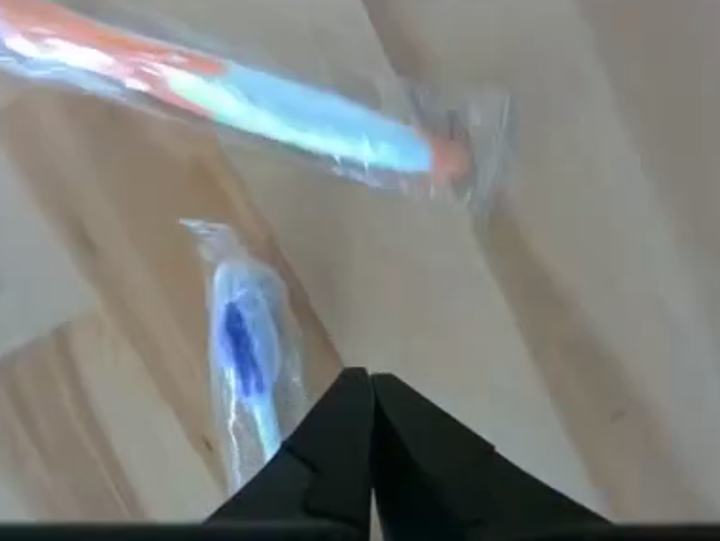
Q: What is the distance between the camera and point <520, 477>? (in m)
A: 0.069 m.
Q: I'd like to know the distance between point <441, 53> and point <225, 50>. (in m)
A: 0.049 m.
Q: is point <225, 50> behind point <497, 509> depth-wise
Answer yes or no.
A: Yes.
